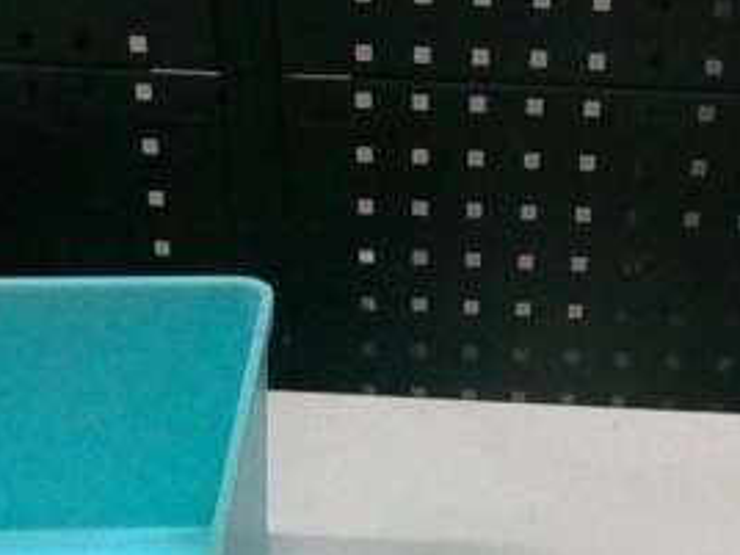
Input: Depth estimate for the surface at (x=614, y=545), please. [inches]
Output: About 16 in from the camera.
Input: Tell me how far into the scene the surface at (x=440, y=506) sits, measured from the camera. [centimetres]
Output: I'd estimate 43 cm.
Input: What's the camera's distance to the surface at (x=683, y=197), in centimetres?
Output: Depth: 76 cm.
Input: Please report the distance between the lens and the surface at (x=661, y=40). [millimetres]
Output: I'd estimate 720 mm.
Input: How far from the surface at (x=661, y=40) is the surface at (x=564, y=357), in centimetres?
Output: It's about 23 cm.
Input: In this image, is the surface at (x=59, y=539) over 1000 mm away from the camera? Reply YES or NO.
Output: NO
